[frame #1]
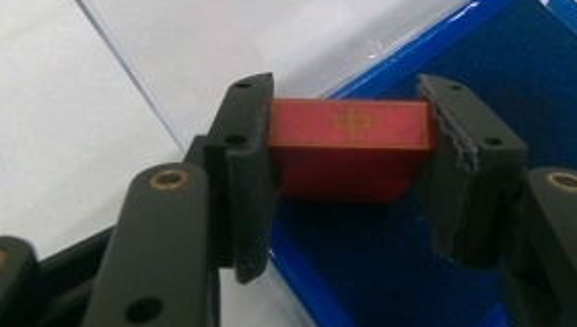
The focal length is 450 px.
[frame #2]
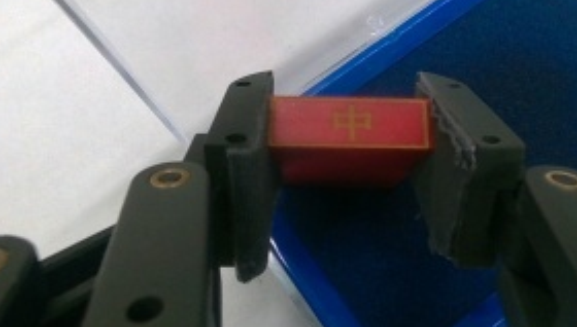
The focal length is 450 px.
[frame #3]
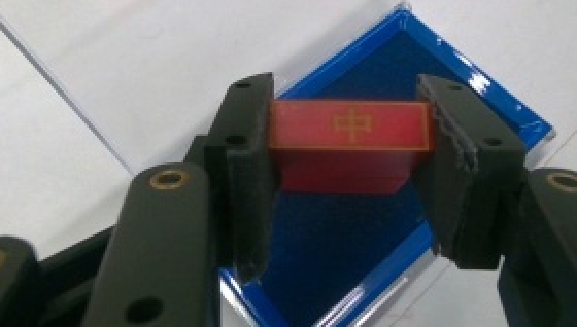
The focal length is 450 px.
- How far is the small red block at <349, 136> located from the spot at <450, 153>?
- 0.022 metres.
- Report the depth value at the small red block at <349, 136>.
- 0.099 metres.
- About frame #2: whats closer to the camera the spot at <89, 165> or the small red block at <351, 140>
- The small red block at <351, 140>.
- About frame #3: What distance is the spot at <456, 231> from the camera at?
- 0.086 metres.
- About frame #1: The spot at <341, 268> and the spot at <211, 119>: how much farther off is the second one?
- 0.031 metres.
